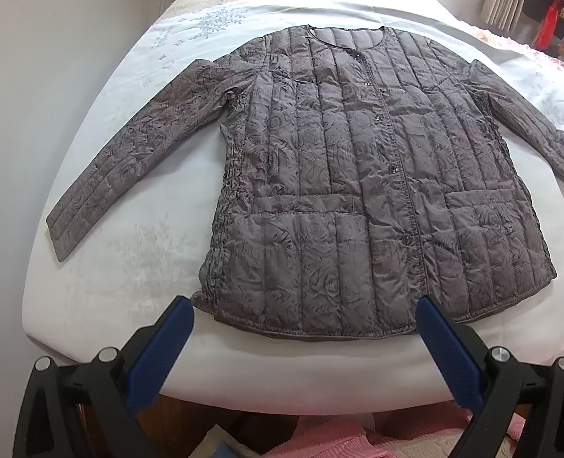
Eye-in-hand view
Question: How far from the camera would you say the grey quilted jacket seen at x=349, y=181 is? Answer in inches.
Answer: 12.1 inches

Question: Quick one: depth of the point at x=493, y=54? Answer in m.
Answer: 0.416 metres

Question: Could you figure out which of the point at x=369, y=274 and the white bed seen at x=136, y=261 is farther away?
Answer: The white bed seen at x=136, y=261

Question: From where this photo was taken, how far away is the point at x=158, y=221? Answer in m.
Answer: 0.341 metres

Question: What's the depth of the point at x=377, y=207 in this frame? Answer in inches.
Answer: 11.4 inches

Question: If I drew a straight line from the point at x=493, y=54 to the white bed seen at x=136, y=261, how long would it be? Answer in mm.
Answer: 878 millimetres

